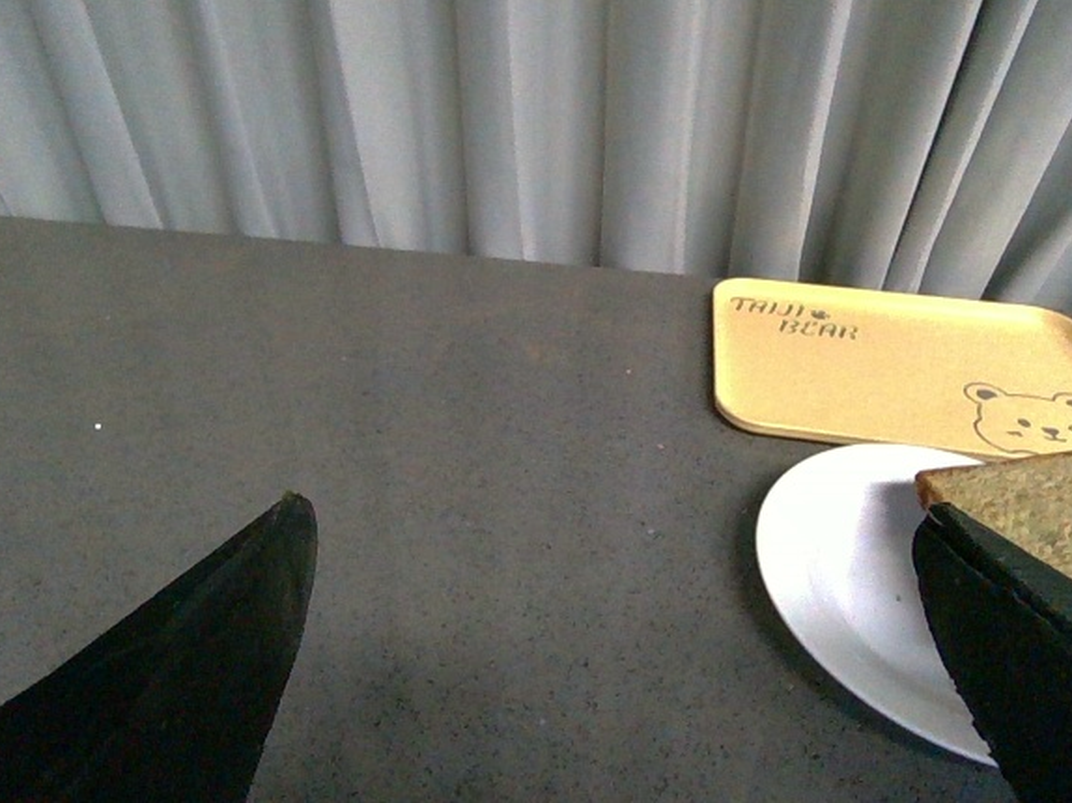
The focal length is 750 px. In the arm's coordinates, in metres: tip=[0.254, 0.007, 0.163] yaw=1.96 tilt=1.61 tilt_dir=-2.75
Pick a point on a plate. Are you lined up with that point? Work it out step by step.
Plate: at (843, 563)
Spot straight below the gripper: below the picture
Error right in the picture ≈ 0.162 m
Error up in the picture ≈ 0.227 m
Picture right, in the arm's axes = (cos(yaw), sin(yaw)) = (cos(1.96), sin(1.96)) = (-0.379, 0.925)
Picture up, in the arm's axes = (-sin(yaw), cos(yaw)) = (-0.925, -0.379)
Move = error right × picture right + error up × picture up = 0.162 × (-0.379, 0.925) + 0.227 × (-0.925, -0.379) = (-0.271, 0.064) m
Target = tip + move = (0.254, 0.007) + (-0.271, 0.064) = (-0.017, 0.071) m
Distance to move = √((-0.271)² + 0.064²) = 0.278 m
Lined up (within 0.02 m)? 0.278 ≥ 0.02, so no
